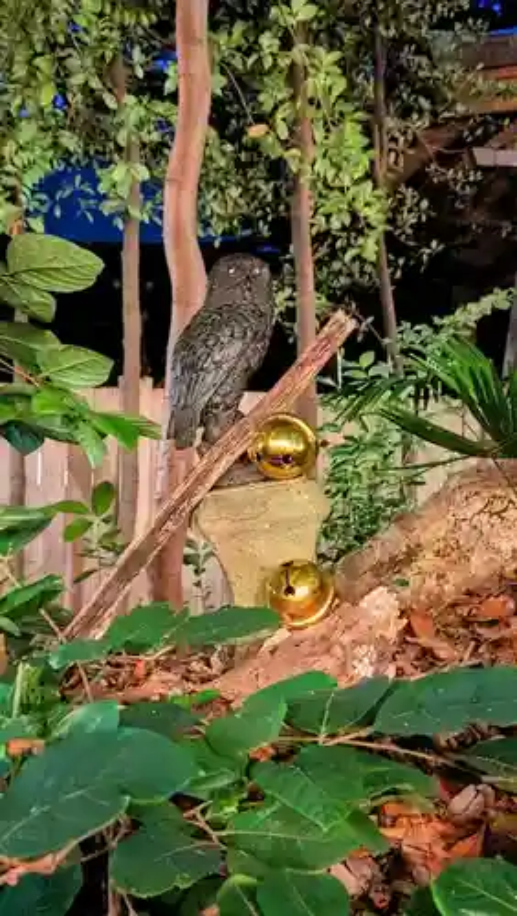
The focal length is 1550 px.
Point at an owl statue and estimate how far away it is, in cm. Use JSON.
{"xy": [220, 350], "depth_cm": 264.7}
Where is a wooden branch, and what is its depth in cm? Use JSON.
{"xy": [206, 480], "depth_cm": 238.2}
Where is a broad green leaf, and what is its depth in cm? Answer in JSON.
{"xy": [299, 838], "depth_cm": 154.4}
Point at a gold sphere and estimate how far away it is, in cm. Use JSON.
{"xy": [299, 592], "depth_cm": 247.4}
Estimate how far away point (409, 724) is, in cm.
161.6
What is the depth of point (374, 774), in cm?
161.1
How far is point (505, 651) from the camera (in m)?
2.385
